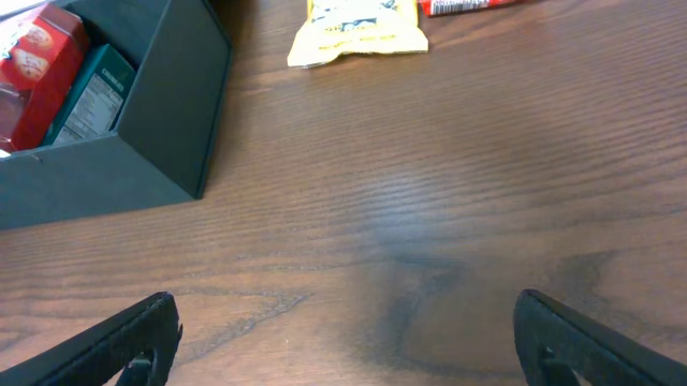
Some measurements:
To grasp the Hello Panda box near <44, 39>, the jaws have to slide left.
The distance separating the teal carton near <89, 112> from the fingertips is 315 mm.
The remaining forward travel before the fingers are even with the Hello Panda box near <44, 39> is 231 mm.
Along the tool axis, the yellow pack near <351, 26> sits beyond the tool tip by 234 mm.
Compared with the fingertips, the yellow pack near <351, 26> sits off to the side by 7 mm right.
On the wrist cam picture, the Hello Panda box near <44, 39> is away from where the fingers aim, vertically, by 68 mm up.
